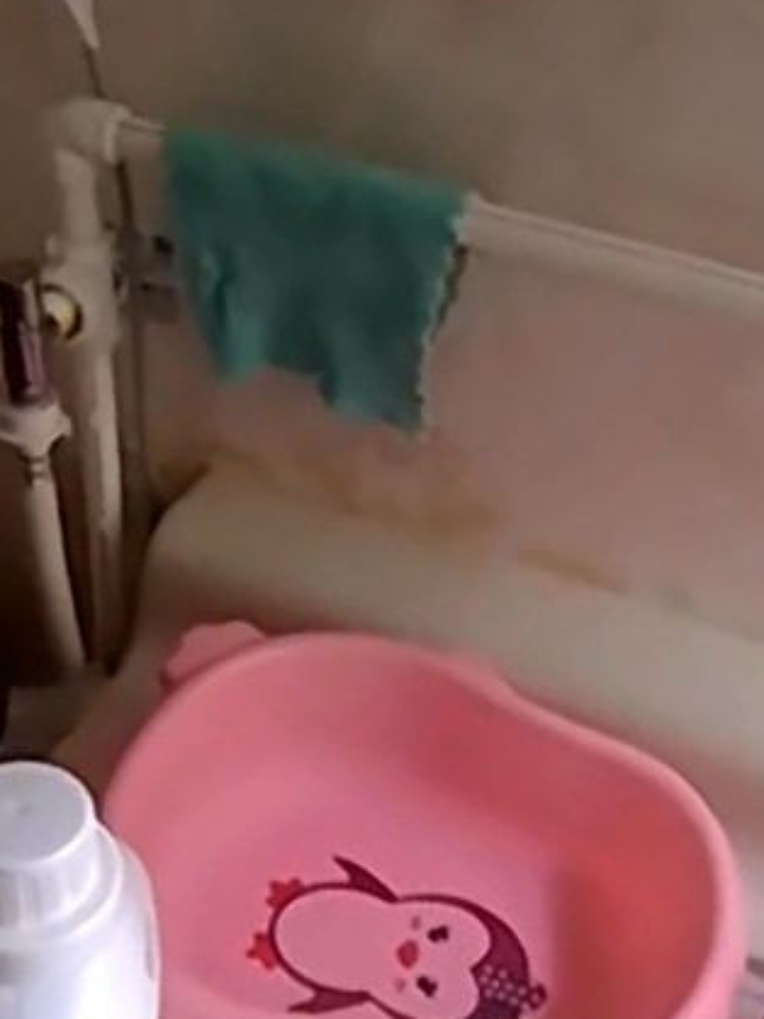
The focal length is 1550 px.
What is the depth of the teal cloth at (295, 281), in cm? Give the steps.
Edges: (166, 210), (454, 274)
Actual size ~ 13.9 cm
Apparent size = sqrt((454 - 166)**2 + (274 - 210)**2) = 295 px
Distance = focal length * actual size / apparent size = 1550 * 13.9 / 295 = 73.0 cm
